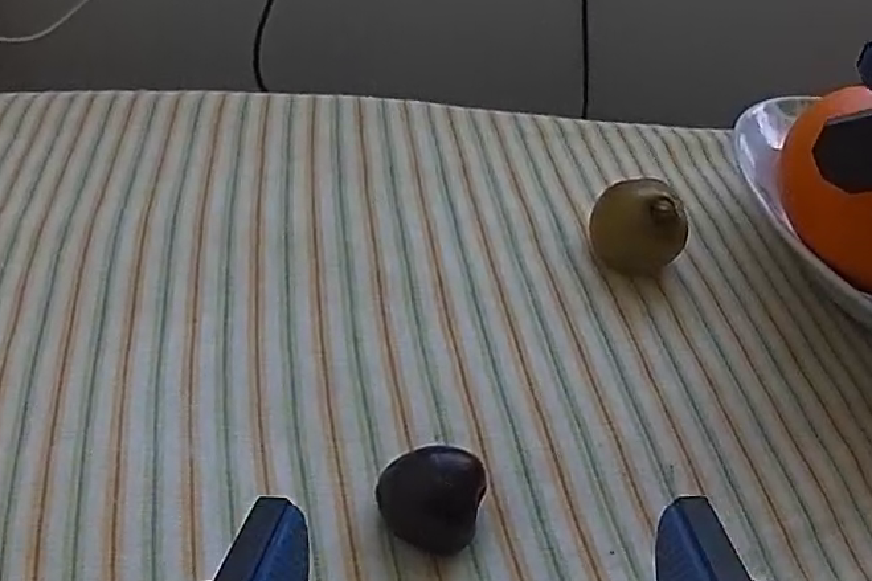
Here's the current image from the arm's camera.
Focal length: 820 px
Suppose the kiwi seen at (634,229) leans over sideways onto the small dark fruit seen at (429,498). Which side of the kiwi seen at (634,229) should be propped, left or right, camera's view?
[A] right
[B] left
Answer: [B] left
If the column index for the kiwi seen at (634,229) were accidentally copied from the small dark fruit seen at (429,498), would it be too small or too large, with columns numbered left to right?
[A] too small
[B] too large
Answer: [A] too small
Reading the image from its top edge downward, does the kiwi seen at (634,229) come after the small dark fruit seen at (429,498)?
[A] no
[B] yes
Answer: [A] no
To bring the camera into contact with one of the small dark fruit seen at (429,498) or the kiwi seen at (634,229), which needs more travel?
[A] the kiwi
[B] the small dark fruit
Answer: [A] the kiwi
